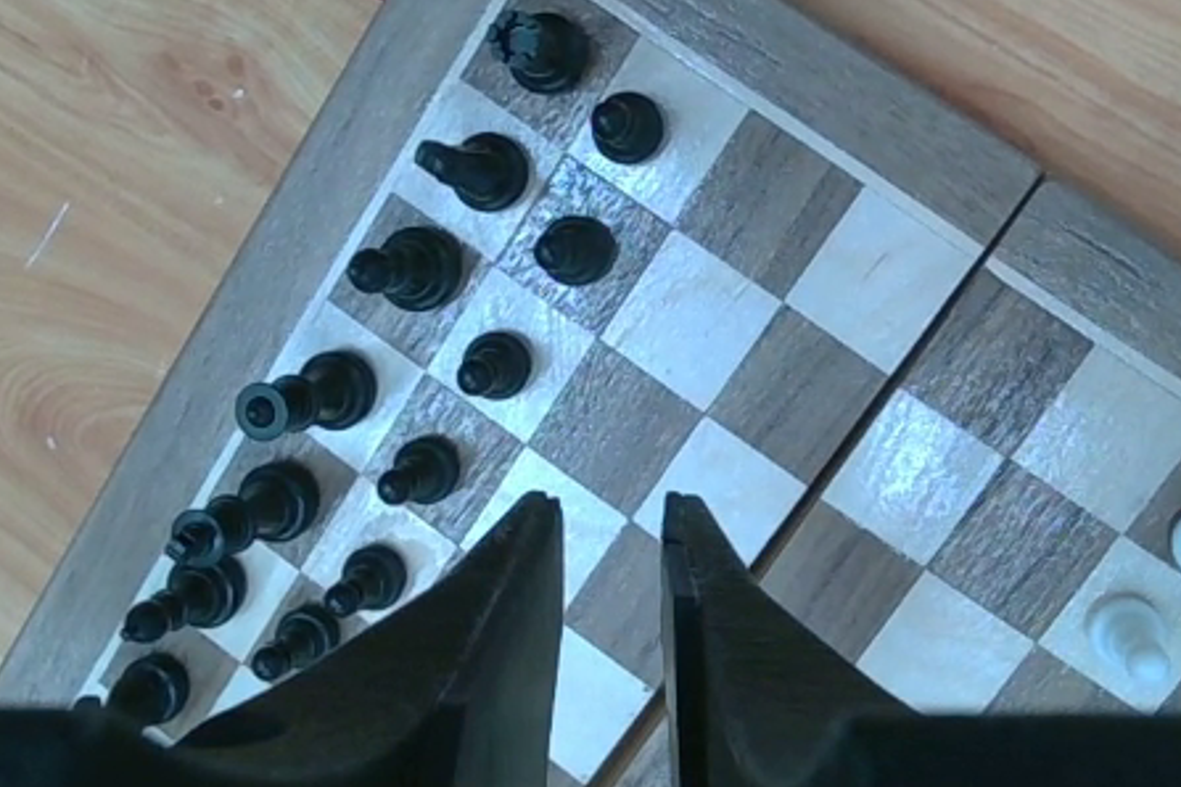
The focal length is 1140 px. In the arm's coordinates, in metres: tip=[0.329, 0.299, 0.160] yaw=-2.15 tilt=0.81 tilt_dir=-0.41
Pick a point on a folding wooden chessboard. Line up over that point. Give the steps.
Folding wooden chessboard: pixel (886, 352)
Spot straight below the gripper: (710, 427)
Gap right in the picture: about 0.039 m
Gap up in the picture: about 0.017 m
Picture right, in the arm's axes = (cos(yaw), sin(yaw)) = (cos(-2.15), sin(-2.15)) = (-0.547, -0.837)
Picture up, in the arm's axes = (-sin(yaw), cos(yaw)) = (0.837, -0.547)
Move = gap right * picture right + gap up * picture up = 0.039 * (-0.547, -0.837) + 0.017 * (0.837, -0.547) = (-0.007, -0.042) m
Target = tip + move = (0.329, 0.299) + (-0.007, -0.042) = (0.322, 0.257) m
Distance to move = sqrt((-0.007)^2 + (-0.042)^2) = 0.043 m
Lined up already (within 0.02 m)? 0.043 >= 0.02, so no
